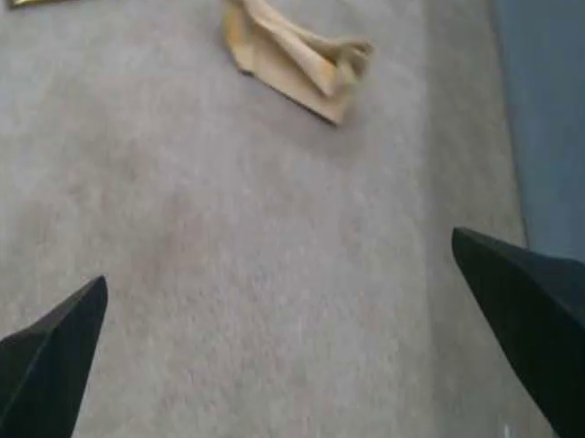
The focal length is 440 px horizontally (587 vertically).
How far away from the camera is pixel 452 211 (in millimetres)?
519

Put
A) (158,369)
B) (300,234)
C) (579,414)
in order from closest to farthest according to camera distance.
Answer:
(579,414)
(158,369)
(300,234)

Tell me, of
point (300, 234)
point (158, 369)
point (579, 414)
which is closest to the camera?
point (579, 414)

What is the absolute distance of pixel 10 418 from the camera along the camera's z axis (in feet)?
0.23

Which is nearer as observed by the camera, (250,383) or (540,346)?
(540,346)

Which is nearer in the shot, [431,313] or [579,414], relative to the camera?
[579,414]

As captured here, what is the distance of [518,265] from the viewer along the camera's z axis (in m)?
0.11

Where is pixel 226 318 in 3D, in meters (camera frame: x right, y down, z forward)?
(-0.057, 0.063, 0.372)

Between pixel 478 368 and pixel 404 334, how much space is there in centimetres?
7.7

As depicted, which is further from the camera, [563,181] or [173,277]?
[563,181]

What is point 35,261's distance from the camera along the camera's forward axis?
33.5cm

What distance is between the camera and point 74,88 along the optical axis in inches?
16.32

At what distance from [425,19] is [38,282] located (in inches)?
23.53

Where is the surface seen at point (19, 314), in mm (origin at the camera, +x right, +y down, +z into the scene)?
(-208, 55, 316)

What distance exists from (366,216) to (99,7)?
34.7cm

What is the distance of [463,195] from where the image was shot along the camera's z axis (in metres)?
0.54

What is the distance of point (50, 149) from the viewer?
379 mm

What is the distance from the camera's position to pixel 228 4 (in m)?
0.48

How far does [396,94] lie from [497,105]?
6.58 inches

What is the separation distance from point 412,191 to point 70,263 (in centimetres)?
36.1

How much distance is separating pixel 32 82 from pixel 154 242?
0.18m

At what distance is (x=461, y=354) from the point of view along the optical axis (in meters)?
0.44

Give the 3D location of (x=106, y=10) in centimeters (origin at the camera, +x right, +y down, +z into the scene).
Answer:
(-21.3, -17.9, 47.3)
